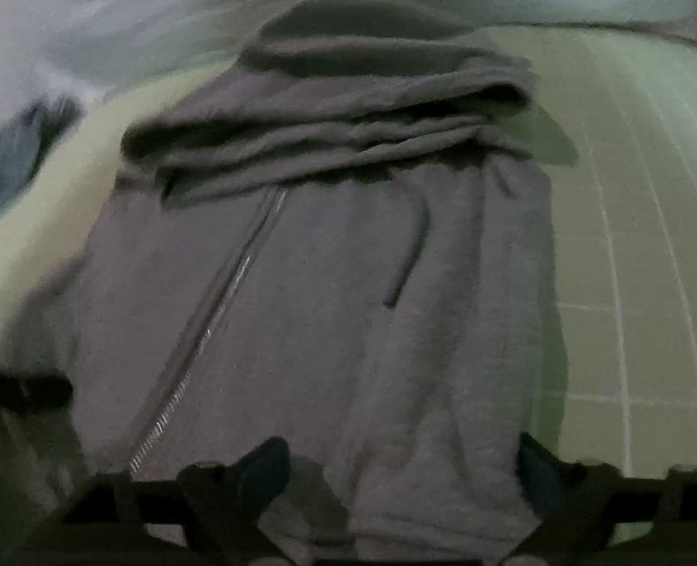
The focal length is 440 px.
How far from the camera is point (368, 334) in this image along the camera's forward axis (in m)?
0.191

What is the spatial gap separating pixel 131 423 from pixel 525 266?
0.198 metres

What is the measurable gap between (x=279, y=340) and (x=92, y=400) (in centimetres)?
11.5

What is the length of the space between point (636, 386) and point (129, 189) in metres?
0.405

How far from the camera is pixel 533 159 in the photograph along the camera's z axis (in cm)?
23.5

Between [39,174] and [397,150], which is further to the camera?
[39,174]

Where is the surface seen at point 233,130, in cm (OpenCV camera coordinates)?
(-8.5, -11.2, 30.0)

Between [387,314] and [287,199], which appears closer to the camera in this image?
[387,314]

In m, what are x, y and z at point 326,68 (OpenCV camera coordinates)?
(-0.019, -0.155, 0.289)

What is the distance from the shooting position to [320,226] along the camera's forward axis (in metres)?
0.248

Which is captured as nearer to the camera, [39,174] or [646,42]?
[646,42]

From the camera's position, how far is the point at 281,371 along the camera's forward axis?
0.190m

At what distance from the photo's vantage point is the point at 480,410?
0.133 metres

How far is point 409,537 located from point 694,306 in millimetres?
168

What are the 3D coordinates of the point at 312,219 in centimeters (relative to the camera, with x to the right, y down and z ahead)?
(-2.1, -3.7, 25.4)

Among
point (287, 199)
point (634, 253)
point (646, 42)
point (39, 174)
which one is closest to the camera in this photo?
point (634, 253)

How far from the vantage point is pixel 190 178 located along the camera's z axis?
312 millimetres

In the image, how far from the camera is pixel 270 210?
0.889 ft

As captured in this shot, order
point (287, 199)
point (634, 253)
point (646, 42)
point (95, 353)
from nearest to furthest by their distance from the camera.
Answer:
point (634, 253) → point (95, 353) → point (287, 199) → point (646, 42)

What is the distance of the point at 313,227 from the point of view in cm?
24.9

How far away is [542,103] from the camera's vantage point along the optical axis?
0.312 m

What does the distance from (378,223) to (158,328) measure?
134 mm

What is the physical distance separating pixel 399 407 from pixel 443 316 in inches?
1.87
